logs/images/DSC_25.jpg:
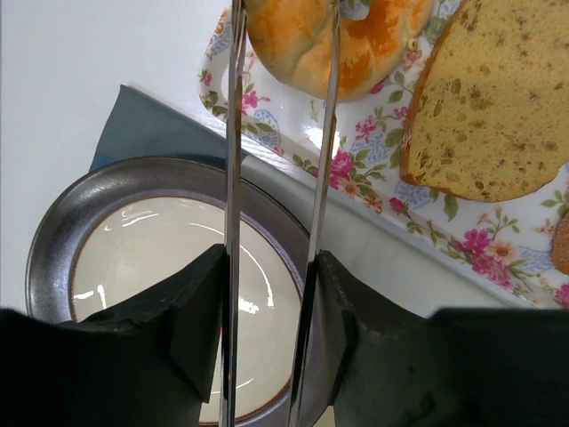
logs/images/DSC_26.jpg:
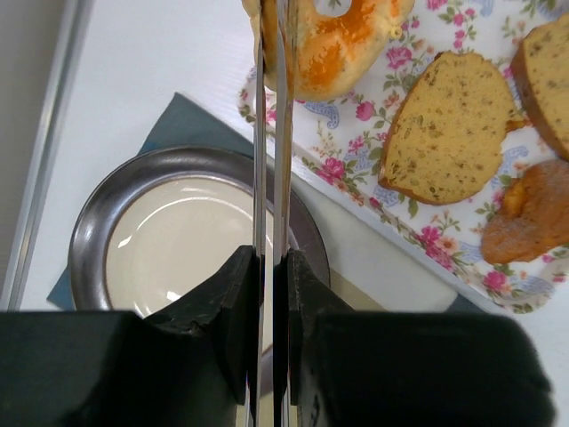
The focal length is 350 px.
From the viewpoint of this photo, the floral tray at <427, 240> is 286 mm away.
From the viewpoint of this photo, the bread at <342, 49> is 173 mm away.
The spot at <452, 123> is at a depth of 255 mm.
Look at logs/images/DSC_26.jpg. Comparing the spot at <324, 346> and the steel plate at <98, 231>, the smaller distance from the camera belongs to the spot at <324, 346>.
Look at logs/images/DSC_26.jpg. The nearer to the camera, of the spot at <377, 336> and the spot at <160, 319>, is the spot at <377, 336>.
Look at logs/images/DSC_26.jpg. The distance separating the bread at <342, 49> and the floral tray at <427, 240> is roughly 176 mm.
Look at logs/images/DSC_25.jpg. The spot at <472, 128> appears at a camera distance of 177 mm.
